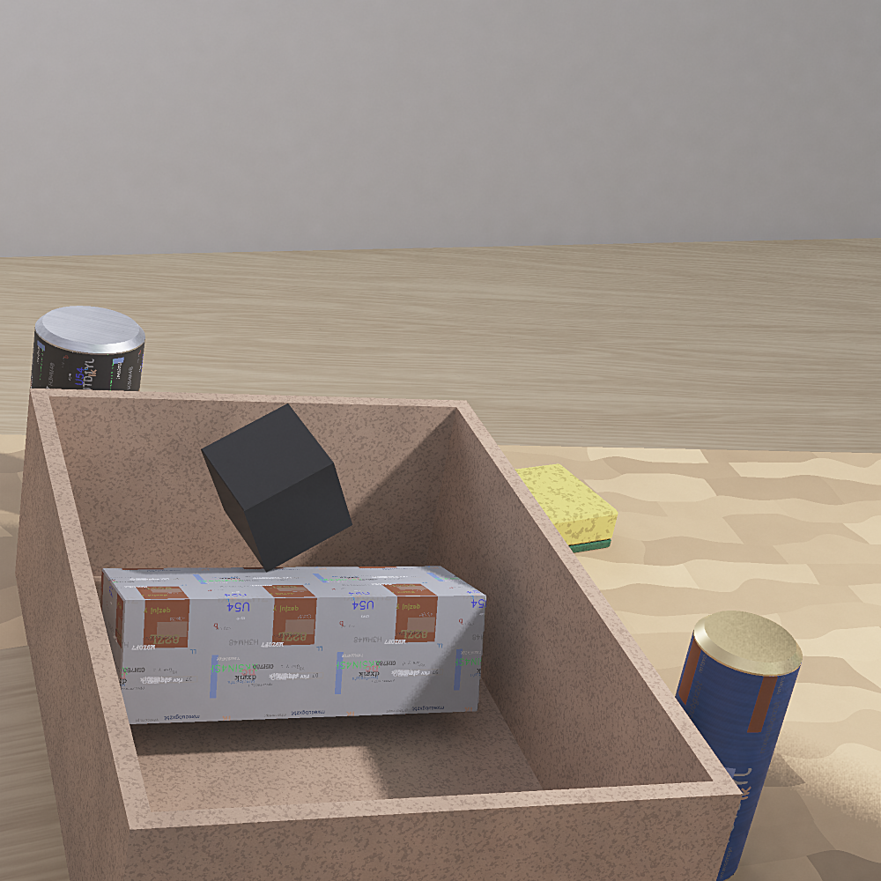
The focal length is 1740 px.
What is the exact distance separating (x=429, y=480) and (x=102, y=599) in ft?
0.770

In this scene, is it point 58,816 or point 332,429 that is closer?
point 58,816

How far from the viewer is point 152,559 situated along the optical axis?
1031 millimetres

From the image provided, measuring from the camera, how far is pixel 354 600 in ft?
2.932

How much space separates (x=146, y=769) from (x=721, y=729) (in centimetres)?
28.5

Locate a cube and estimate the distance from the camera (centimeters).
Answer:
[277, 486], 90.4 centimeters

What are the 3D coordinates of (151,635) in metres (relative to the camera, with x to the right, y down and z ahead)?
(-0.143, 0.097, 0.860)

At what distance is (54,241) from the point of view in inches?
129.03

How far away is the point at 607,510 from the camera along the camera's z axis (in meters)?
1.161

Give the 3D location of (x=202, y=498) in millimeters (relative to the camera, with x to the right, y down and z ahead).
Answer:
(-140, 34, 1021)

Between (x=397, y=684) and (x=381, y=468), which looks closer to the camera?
(x=397, y=684)

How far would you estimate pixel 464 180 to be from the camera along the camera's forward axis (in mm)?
3671

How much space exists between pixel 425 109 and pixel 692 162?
0.730m

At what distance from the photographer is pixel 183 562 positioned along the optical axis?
1.038m

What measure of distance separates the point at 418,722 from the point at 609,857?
0.763 feet

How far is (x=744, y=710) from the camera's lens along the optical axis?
81.7 centimetres

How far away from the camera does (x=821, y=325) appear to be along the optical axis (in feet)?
12.132

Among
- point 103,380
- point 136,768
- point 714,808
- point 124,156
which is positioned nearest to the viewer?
point 136,768
